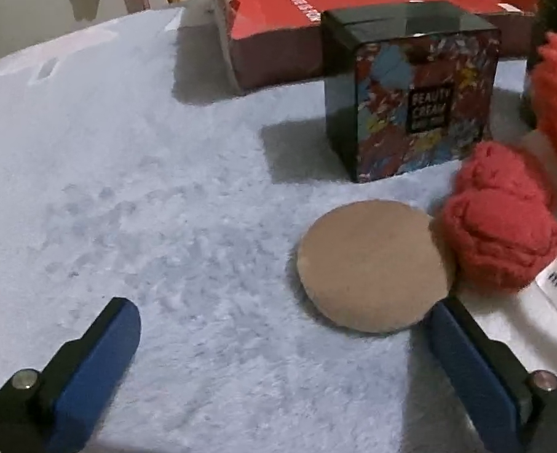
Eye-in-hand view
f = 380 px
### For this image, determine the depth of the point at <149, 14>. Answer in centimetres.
37.4 cm

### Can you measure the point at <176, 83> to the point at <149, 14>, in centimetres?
21.9 cm

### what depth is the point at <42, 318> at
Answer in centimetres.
12.9 cm

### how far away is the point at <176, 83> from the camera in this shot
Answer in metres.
0.237 m

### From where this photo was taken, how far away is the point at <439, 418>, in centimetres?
9.3 cm

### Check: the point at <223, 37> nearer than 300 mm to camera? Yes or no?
yes

